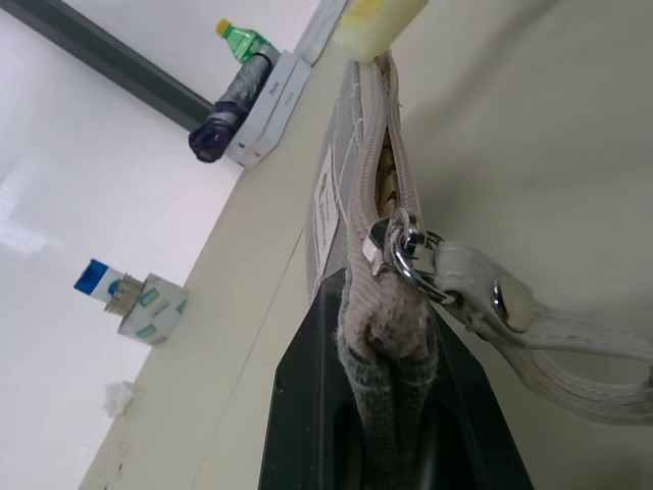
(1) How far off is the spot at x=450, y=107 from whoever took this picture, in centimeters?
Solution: Close to 22.5 cm.
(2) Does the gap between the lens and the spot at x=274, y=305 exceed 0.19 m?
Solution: Yes
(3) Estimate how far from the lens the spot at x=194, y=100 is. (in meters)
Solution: Around 0.937 m.
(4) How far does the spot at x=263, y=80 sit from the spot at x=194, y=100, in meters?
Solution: Looks like 0.365 m.
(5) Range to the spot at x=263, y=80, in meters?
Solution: About 0.645 m.
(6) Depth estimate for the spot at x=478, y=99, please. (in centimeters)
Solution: It's 20.5 cm away.
